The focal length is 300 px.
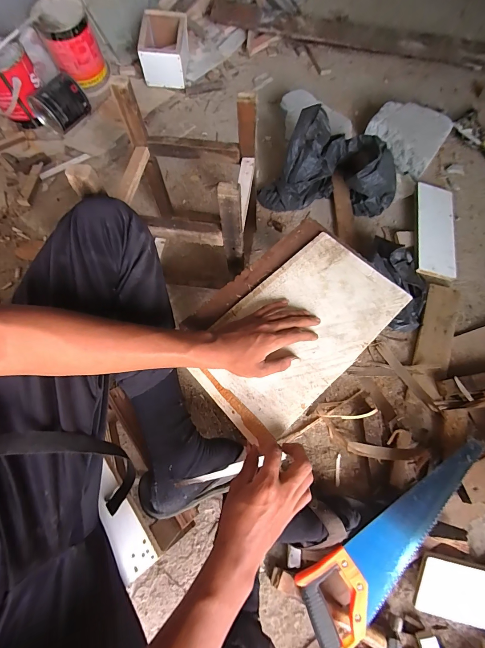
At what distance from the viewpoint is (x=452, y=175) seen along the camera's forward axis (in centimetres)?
86.5

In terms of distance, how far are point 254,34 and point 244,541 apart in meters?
1.442

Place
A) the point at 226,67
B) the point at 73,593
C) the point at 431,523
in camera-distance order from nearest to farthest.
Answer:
the point at 73,593 < the point at 431,523 < the point at 226,67

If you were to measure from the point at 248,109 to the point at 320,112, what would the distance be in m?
0.317

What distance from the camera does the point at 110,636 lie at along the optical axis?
0.345m

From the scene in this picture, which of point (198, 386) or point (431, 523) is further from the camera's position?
point (198, 386)

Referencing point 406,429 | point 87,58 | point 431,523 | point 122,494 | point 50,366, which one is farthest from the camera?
point 87,58

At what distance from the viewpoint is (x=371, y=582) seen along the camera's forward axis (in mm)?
501

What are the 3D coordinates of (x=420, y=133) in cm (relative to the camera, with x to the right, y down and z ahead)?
(48.3, -51.5, 80.7)

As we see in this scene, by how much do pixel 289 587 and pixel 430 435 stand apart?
39.5 cm

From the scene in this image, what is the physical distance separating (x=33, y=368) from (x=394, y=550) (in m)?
0.625

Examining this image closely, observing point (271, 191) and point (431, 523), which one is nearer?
point (431, 523)

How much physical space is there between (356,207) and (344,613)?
2.863ft

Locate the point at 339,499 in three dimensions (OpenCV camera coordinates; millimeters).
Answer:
(185, 334, 567)

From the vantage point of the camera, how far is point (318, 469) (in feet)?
2.003

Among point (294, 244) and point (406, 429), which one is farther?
point (406, 429)

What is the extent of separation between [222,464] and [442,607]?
46.8cm

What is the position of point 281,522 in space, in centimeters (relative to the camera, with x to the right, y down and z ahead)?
(4.6, 23.2, 34.8)

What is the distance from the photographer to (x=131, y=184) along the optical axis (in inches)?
21.69

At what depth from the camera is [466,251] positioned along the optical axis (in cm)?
77.2

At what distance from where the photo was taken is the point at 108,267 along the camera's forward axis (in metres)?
0.420

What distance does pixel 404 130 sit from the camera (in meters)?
0.821

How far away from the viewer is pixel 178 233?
515 millimetres
